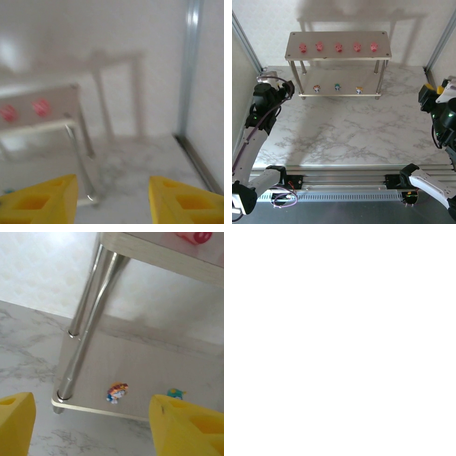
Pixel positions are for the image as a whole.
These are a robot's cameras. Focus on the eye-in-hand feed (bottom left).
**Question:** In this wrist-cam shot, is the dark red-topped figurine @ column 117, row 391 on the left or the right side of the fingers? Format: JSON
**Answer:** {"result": "right"}

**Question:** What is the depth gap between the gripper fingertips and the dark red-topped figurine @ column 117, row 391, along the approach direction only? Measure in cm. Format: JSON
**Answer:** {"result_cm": 18.9}

